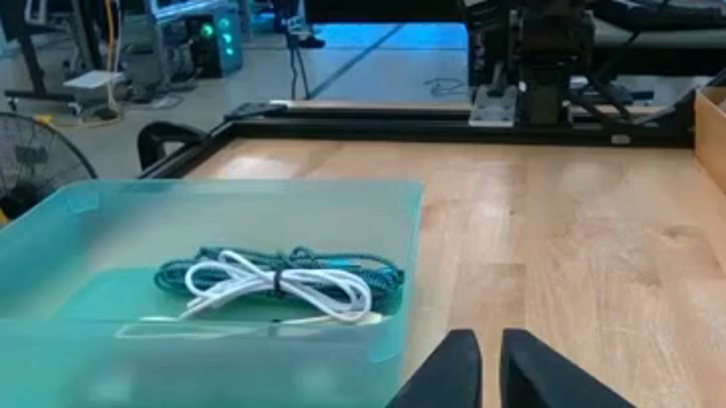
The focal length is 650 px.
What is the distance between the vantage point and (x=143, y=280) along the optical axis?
18.91 inches

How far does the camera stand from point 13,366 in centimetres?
32.6

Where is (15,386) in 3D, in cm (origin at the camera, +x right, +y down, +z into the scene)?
(-17.2, 9.1, 33.4)

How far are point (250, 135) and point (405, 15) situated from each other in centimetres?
41.4

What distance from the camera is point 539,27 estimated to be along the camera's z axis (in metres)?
0.676

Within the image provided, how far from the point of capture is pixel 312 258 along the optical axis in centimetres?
44.4

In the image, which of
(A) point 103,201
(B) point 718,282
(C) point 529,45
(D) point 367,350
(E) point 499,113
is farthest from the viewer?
(E) point 499,113

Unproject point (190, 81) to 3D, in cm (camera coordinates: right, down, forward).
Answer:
(-125.6, -89.6, 497.4)

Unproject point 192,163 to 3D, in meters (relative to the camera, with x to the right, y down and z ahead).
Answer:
(-0.180, -0.042, 0.718)

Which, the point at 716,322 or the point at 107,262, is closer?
the point at 716,322

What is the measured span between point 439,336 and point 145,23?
180.14 inches

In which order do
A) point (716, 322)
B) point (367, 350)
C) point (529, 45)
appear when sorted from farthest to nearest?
point (529, 45), point (716, 322), point (367, 350)

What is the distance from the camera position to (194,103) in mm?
4452

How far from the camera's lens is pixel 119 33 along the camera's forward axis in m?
4.522

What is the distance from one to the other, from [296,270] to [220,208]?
0.103 m

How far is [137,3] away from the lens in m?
4.522

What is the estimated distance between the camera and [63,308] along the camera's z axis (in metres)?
0.452

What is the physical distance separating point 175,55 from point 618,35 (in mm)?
4303

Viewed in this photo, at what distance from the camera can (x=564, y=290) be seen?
43.3 centimetres

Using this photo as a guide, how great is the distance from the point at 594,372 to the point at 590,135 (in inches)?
16.75

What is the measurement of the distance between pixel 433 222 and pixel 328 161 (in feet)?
0.651

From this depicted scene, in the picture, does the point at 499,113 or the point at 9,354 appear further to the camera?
the point at 499,113

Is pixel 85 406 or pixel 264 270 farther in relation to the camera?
pixel 264 270
